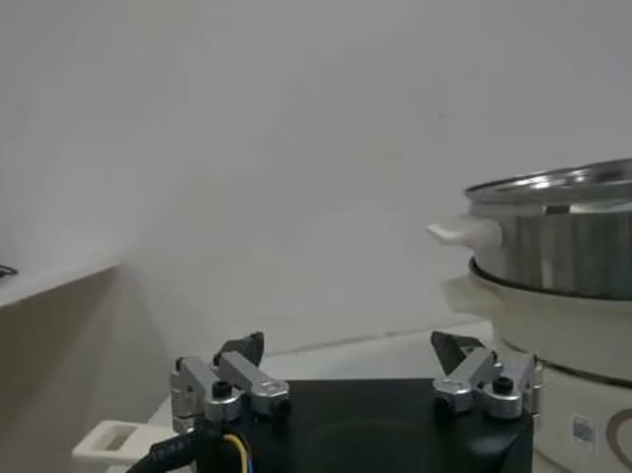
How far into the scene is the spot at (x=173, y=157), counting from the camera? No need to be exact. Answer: 26 inches
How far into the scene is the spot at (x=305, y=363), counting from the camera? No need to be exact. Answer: 25 inches
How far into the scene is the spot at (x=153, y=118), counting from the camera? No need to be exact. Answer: 26 inches
